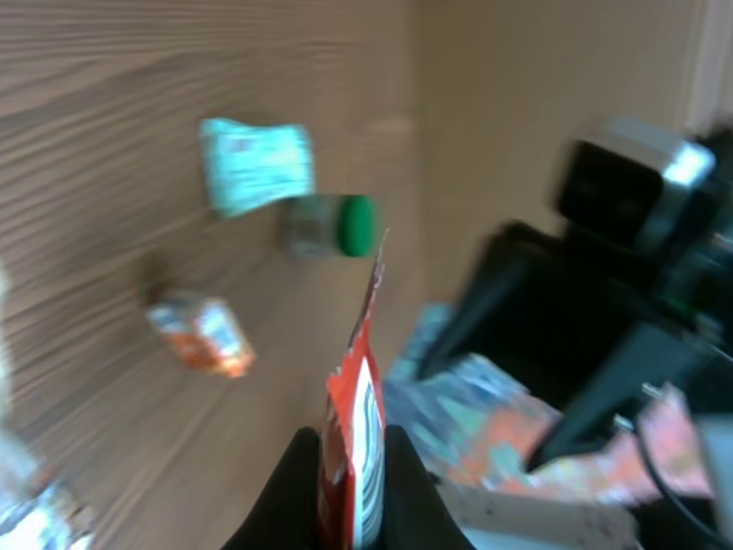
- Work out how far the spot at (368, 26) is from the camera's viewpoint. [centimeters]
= 70.4
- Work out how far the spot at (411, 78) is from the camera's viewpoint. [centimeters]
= 89.3
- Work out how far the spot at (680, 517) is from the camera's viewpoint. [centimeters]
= 42.3
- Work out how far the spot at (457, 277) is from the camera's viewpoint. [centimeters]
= 102.5
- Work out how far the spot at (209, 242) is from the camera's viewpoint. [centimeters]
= 42.2
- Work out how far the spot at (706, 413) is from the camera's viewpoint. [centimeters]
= 30.7
